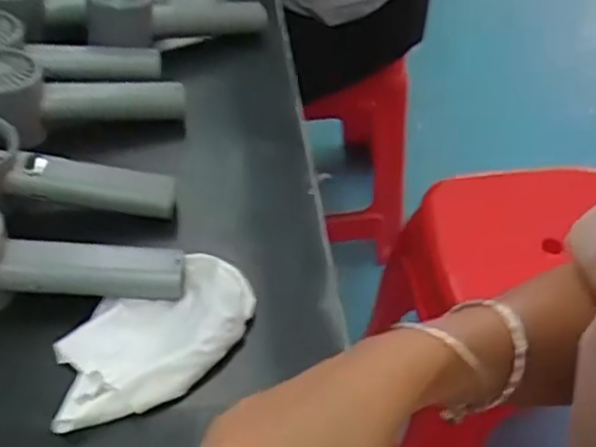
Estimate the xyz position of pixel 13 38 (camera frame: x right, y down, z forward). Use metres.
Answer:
(-0.231, -0.150, 0.563)

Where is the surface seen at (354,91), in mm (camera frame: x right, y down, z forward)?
(95, -220, 1138)

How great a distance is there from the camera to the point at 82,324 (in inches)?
15.77

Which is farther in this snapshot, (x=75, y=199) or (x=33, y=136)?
(x=33, y=136)

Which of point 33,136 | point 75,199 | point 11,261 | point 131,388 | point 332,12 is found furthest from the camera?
point 332,12

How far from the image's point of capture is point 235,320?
0.406 metres

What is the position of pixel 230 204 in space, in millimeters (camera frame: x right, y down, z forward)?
(-49, -13, 493)

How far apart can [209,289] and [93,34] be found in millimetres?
328

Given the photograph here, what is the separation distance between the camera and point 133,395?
36.9 cm

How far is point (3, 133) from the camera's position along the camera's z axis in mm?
463

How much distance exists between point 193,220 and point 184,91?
13.3 centimetres

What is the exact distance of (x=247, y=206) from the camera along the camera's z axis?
489mm

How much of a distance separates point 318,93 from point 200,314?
759 millimetres

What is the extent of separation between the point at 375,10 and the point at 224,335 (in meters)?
0.738

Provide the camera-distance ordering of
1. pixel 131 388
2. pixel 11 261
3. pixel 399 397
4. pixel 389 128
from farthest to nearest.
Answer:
pixel 389 128 → pixel 11 261 → pixel 131 388 → pixel 399 397

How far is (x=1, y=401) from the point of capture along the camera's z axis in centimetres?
37.9

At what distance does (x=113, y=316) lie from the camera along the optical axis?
0.404 meters

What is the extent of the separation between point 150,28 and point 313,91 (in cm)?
51.3

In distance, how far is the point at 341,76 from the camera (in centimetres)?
108.4

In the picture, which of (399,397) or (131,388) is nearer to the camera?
(399,397)

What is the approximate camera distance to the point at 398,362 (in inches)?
12.01

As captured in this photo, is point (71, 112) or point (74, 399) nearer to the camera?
point (74, 399)

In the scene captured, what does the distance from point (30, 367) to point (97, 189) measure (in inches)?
5.29
